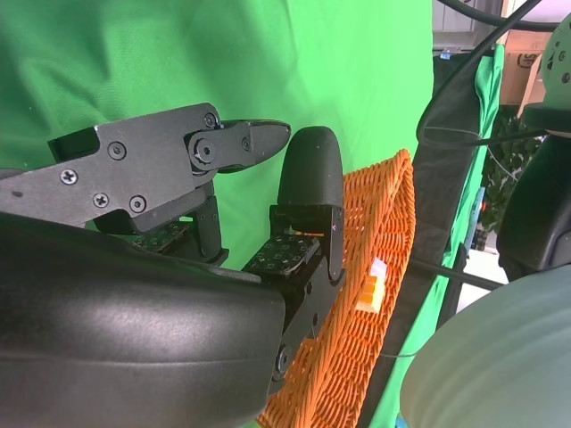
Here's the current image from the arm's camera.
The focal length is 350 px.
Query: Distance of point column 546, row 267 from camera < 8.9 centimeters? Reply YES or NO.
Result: NO.
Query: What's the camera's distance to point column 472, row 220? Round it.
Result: Around 152 centimeters.
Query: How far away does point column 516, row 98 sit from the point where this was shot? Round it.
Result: That's 191 centimeters.
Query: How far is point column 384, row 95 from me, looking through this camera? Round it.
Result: The camera is 51 centimeters from point column 384, row 95.
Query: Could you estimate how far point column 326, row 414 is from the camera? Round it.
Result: The camera is 36 centimeters from point column 326, row 414.
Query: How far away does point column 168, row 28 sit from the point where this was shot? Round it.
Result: I'd estimate 18 centimeters.
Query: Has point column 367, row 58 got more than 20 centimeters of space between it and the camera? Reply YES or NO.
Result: YES.
